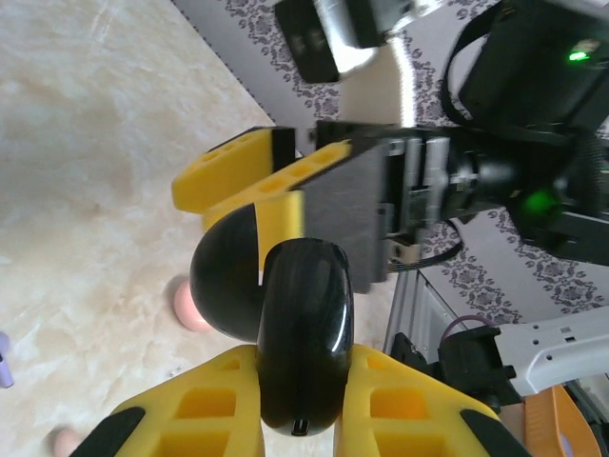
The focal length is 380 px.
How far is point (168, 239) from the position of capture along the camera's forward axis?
0.361 meters

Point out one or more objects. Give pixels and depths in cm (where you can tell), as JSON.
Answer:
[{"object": "black charging case", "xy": [304, 333], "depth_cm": 7.0}, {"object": "pink case", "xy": [186, 304]}]

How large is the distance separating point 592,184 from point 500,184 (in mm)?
46

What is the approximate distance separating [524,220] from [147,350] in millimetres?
282

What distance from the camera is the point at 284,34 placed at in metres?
0.182

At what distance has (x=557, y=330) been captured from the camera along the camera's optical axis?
379mm

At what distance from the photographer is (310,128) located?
69.2 centimetres

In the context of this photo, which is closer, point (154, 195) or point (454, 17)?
point (154, 195)

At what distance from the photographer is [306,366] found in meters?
0.070

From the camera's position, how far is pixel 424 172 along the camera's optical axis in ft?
0.508

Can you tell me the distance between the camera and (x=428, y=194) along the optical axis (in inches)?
6.25

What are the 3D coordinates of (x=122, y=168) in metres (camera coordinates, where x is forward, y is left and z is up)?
(0.364, 0.172, 0.062)

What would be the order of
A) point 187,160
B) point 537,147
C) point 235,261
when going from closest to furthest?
point 235,261, point 537,147, point 187,160

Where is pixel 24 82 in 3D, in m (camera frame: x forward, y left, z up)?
(0.335, 0.248, 0.135)

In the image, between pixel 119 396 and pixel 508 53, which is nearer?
pixel 508 53

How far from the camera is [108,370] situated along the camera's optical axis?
0.867 feet

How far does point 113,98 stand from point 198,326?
0.873 ft

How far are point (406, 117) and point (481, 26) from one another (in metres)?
0.073
